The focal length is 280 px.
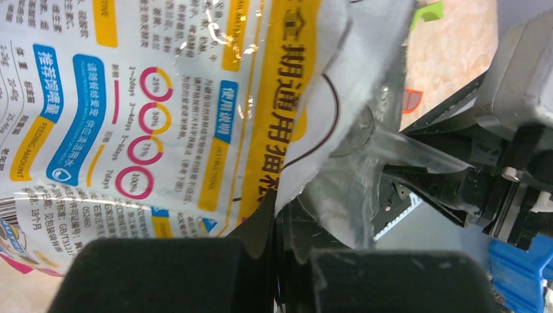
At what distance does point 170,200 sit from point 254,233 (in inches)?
3.37

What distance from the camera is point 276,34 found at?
13.5cm

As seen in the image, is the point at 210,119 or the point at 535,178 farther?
the point at 210,119

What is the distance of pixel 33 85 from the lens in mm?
142

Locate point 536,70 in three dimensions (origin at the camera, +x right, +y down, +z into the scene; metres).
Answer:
(0.080, -0.027, 0.087)

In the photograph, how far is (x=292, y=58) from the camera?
0.130 m

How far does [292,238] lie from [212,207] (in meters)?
0.081

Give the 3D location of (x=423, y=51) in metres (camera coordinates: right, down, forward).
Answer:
(0.239, -0.176, 0.470)

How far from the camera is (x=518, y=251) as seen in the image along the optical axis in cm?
68.0

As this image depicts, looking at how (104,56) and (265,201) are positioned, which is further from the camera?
(104,56)

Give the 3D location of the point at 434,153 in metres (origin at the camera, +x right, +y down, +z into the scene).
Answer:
(0.120, -0.002, 0.218)

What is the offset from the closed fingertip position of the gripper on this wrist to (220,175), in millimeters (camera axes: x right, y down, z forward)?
(-32, -9, 2)

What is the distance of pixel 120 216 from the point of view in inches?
5.87

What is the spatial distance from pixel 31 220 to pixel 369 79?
175 mm

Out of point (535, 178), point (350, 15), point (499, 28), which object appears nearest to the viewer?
point (535, 178)

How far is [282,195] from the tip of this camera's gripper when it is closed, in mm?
43

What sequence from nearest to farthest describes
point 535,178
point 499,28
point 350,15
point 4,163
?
point 535,178 → point 350,15 → point 4,163 → point 499,28

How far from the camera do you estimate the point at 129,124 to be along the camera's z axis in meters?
0.151

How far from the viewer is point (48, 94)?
143mm

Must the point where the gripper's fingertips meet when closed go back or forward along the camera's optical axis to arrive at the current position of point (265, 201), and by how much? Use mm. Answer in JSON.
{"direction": "back", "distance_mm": 29}

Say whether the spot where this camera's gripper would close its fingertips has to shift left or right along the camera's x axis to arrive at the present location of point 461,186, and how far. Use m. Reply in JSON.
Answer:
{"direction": "right", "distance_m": 0.090}

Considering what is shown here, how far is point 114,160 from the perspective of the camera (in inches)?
5.90

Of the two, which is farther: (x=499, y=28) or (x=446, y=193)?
(x=499, y=28)

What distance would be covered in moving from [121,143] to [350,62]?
0.124 m

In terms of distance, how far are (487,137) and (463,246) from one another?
63.8 cm

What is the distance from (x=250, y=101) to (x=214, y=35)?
0.125ft

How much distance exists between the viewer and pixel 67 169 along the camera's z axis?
5.74 inches
